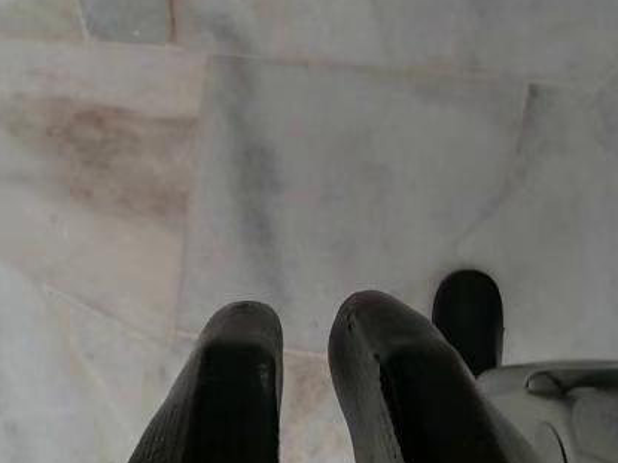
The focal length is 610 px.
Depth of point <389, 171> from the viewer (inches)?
26.8

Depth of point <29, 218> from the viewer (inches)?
28.8

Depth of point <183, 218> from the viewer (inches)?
27.8

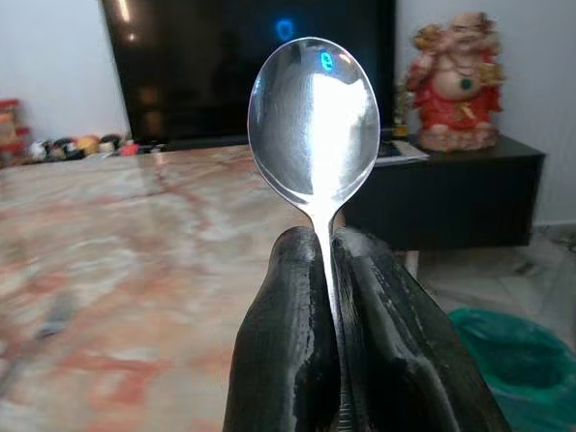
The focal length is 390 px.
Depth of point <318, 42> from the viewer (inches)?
4.9

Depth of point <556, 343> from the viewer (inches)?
35.8

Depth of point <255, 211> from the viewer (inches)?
21.9

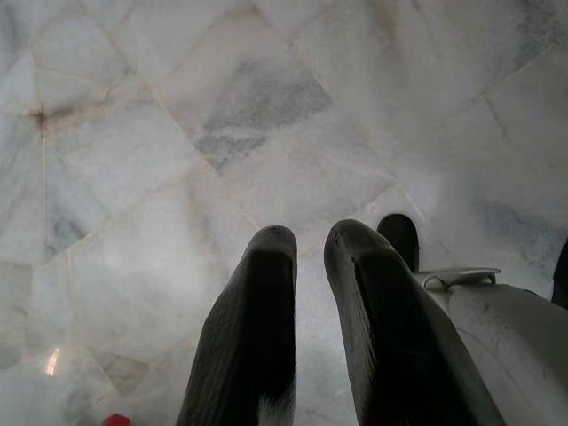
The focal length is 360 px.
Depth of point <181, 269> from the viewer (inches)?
29.4

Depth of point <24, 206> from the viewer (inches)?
32.0

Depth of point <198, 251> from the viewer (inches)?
29.0

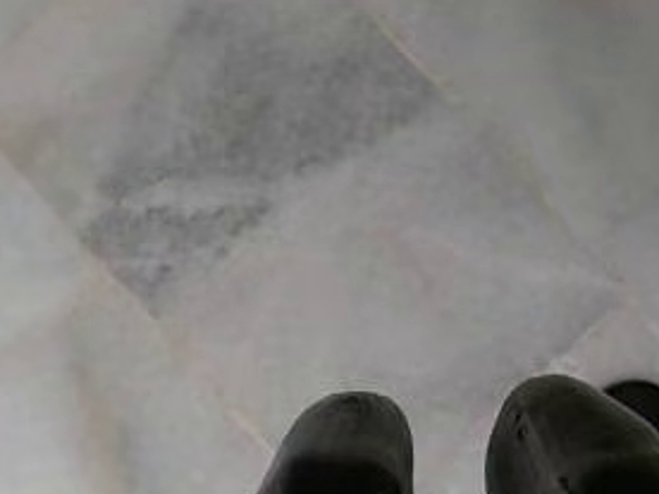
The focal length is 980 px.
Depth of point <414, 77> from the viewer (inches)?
27.1

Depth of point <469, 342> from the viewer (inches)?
26.4

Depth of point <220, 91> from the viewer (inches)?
28.2

